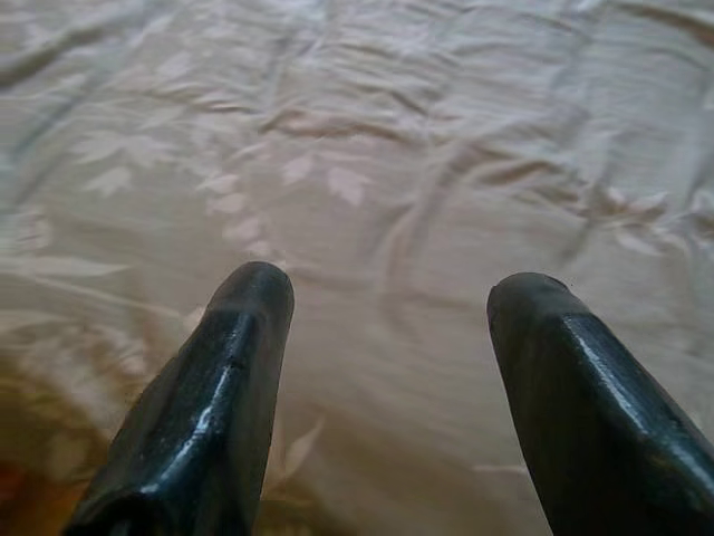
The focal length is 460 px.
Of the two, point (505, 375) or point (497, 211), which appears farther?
point (497, 211)

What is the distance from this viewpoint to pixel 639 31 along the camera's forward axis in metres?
0.51

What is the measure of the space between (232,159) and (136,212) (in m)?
0.08

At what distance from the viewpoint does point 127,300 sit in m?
0.28

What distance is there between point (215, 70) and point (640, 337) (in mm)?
405

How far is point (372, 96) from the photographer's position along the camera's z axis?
15.91 inches

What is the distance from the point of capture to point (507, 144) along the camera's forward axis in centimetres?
39.0

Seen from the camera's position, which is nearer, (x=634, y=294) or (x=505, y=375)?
(x=505, y=375)

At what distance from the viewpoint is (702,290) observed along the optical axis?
1.094 feet

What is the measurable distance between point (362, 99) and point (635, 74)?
12.09 inches

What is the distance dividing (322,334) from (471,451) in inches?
4.49

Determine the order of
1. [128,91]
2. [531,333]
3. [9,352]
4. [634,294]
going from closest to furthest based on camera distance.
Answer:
1. [531,333]
2. [9,352]
3. [634,294]
4. [128,91]

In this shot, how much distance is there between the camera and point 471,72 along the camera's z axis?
44.0 centimetres

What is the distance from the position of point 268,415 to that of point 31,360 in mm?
267

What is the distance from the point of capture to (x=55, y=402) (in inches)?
10.72

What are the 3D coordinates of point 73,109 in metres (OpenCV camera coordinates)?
(-0.229, -0.127, 0.354)

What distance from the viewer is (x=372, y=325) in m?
0.29

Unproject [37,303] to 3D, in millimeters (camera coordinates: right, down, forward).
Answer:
(-204, 21, 280)

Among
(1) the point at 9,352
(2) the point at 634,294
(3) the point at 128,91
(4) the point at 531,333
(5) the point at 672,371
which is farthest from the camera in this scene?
(3) the point at 128,91

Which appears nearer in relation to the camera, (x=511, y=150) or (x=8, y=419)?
(x=8, y=419)

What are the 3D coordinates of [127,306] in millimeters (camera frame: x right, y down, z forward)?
(-148, 24, 284)

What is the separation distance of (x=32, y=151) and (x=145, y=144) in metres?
0.08

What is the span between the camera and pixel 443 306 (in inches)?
12.05
